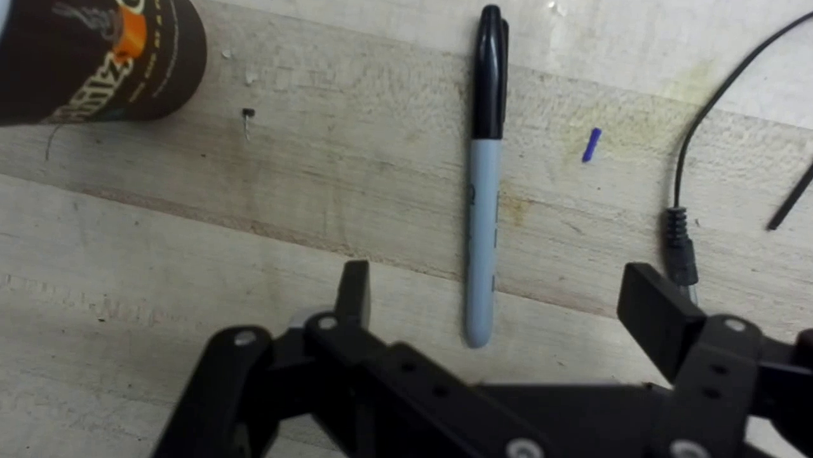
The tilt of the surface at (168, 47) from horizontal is 83°.
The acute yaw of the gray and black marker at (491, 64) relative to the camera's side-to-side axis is 89°.
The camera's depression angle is 81°.
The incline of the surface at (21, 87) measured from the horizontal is 79°.
